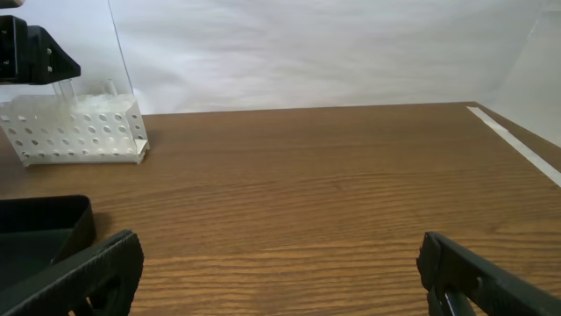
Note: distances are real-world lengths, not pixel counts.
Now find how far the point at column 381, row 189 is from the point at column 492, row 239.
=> About 13.6 cm.
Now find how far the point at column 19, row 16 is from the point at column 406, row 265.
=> About 69.4 cm.
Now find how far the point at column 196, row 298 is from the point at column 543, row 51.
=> About 76.5 cm.
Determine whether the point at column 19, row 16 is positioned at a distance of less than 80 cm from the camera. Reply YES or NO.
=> YES.
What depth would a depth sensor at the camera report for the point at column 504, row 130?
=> About 56.1 cm.
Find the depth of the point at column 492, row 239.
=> About 32.7 cm.
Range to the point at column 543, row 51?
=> About 57.4 cm.
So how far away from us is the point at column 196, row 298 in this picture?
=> About 26.3 cm.
